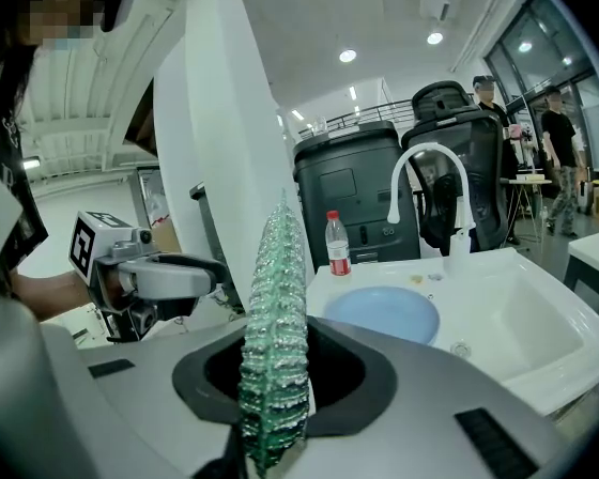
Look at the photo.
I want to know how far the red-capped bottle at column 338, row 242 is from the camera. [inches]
18.2 in

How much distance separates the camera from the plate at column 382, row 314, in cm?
35.6 cm

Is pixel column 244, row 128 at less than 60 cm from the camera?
yep

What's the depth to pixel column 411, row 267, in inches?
18.1 in

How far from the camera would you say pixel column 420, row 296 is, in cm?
33.8 cm

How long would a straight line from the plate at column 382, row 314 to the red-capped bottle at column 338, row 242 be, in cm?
22.4 cm

